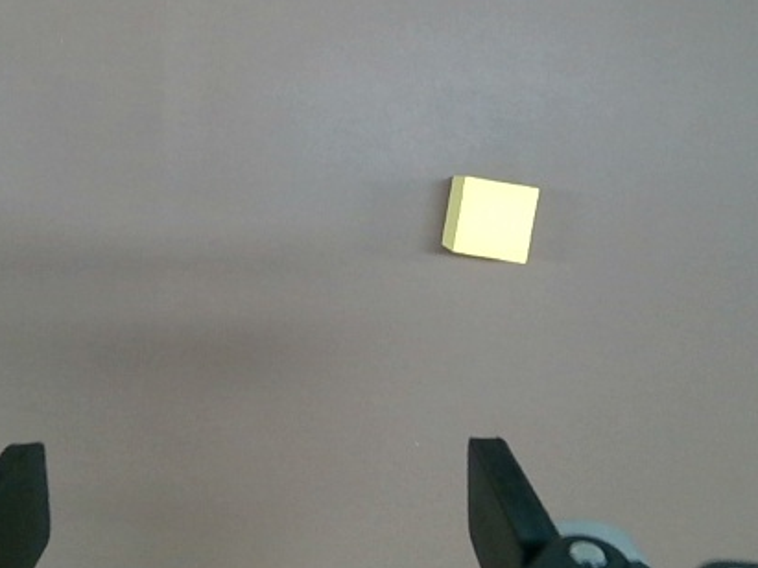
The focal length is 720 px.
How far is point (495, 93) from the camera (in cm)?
62.9
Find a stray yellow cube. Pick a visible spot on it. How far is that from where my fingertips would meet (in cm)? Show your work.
Where the fingertips would meet: at (257, 452), depth: about 16.4 cm
Stray yellow cube: at (491, 213), depth: about 57.5 cm
Forward = object depth - fingertip depth = 57.5 - 16.4 = 41.1 cm
Right of the fingertips: about 16.1 cm
Down from the fingertips: about -4.4 cm
Total distance = sqrt(forward^2 + right^2 + down^2) = sqrt(41.1^2 + 16.1^2 + (-4.4)^2) = 44.4 cm
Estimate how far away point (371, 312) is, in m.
0.641
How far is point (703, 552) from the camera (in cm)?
63.7
